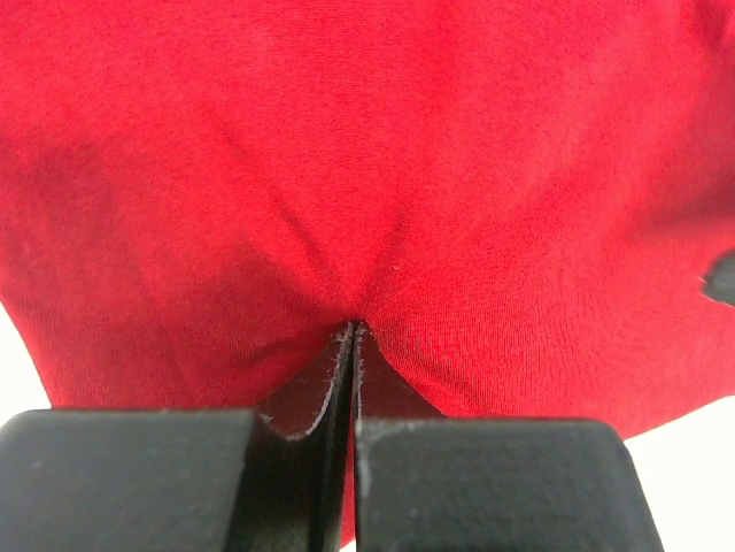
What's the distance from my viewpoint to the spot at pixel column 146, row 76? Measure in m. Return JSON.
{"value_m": 0.12}

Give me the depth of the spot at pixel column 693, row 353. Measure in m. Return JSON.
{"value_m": 0.18}

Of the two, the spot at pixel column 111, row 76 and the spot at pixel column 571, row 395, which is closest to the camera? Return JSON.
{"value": "spot at pixel column 111, row 76"}

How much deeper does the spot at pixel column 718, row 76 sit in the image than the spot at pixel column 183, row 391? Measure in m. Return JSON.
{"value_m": 0.04}

